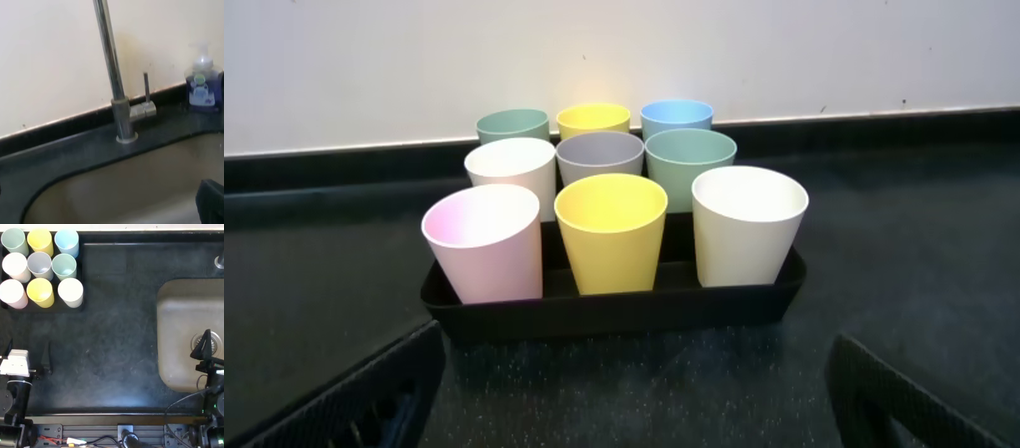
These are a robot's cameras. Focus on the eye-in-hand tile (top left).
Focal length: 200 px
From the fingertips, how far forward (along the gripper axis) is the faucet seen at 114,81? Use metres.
0.270m or so.
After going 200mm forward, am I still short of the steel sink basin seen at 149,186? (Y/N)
N
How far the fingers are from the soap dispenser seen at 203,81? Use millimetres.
Around 371mm, I'd say.
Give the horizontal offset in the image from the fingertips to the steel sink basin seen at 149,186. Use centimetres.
Probably 6.6cm to the right.
